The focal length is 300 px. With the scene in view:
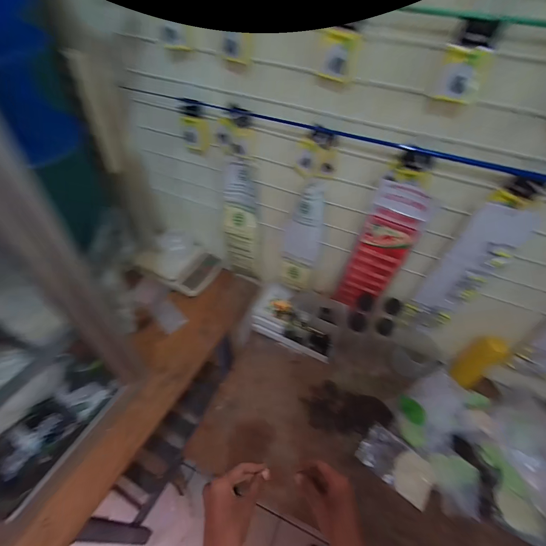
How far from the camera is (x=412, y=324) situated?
0.809 m

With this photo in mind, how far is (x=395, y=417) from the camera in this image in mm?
733

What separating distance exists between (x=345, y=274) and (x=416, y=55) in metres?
0.452

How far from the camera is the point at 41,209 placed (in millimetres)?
358

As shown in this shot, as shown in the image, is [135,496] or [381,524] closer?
[381,524]

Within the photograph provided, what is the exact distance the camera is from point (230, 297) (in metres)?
0.885

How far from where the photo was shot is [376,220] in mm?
627

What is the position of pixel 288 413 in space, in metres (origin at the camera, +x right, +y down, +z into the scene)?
(0.036, 0.340, 0.727)

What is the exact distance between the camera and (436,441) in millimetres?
726

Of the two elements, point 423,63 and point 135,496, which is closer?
point 423,63

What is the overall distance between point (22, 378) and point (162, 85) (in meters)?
0.594

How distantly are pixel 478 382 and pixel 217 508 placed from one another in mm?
721

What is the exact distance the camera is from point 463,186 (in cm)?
51.5

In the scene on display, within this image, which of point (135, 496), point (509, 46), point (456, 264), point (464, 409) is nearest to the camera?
point (509, 46)

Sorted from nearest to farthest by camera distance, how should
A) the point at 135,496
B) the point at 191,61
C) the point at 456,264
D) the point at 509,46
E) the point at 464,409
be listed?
the point at 509,46
the point at 191,61
the point at 456,264
the point at 464,409
the point at 135,496

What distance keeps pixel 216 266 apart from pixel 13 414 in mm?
545

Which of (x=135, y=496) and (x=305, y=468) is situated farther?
(x=135, y=496)

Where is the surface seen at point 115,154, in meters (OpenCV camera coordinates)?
(-0.415, -0.314, 0.795)

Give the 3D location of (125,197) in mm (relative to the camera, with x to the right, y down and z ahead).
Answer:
(-419, -215, 854)

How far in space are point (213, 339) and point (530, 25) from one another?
0.794 m

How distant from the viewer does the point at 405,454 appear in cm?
68.4

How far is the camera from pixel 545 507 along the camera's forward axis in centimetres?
62.0

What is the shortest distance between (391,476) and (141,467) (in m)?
0.784
